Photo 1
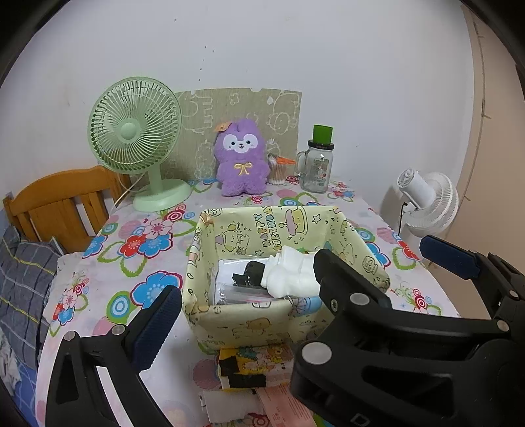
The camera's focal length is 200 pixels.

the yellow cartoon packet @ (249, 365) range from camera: 159 mm
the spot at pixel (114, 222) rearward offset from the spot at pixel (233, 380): 256 mm
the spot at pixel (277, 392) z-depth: 150 mm
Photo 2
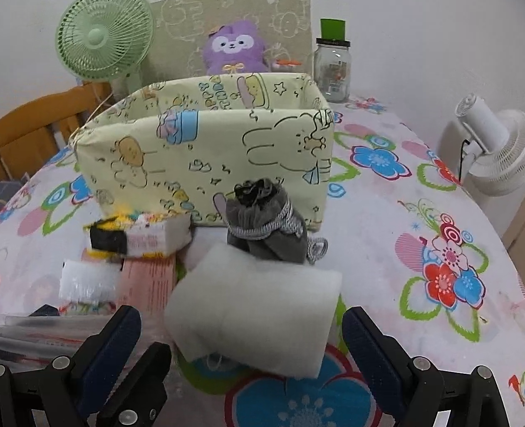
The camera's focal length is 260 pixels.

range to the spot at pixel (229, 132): 149 mm
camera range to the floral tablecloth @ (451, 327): 130 mm
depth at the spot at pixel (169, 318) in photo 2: 123 mm
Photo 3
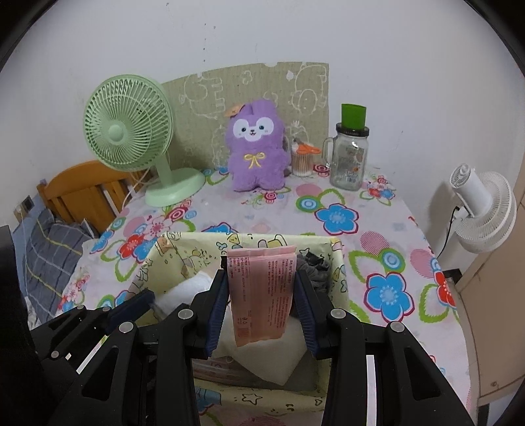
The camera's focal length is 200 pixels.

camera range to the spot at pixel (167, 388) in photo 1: 150 mm
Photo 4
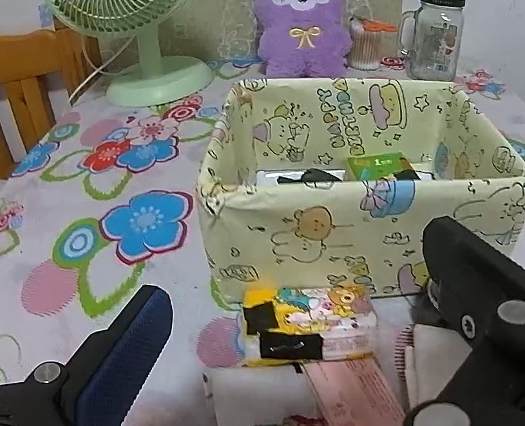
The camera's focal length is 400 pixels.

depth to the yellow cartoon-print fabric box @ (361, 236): 213 mm
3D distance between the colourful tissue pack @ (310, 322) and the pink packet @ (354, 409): 53 mm
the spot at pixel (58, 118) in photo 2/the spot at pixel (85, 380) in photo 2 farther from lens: the spot at pixel (58, 118) in photo 2
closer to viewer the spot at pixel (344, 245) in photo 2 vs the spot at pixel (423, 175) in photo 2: the spot at pixel (344, 245) in photo 2
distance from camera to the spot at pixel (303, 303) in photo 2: 130 mm
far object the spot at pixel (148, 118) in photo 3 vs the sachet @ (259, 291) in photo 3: the spot at pixel (148, 118) in photo 3
